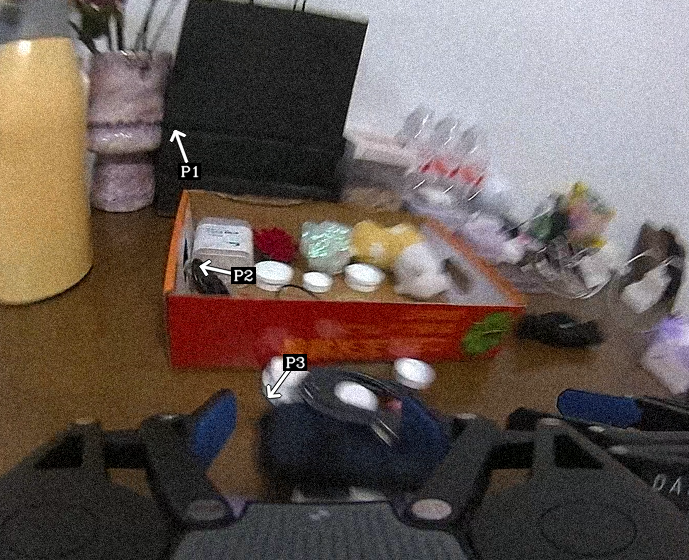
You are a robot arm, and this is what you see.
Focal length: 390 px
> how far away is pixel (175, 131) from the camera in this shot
About 463mm
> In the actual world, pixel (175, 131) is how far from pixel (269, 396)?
About 392mm
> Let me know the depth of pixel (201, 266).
About 349mm
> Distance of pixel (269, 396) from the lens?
About 267mm
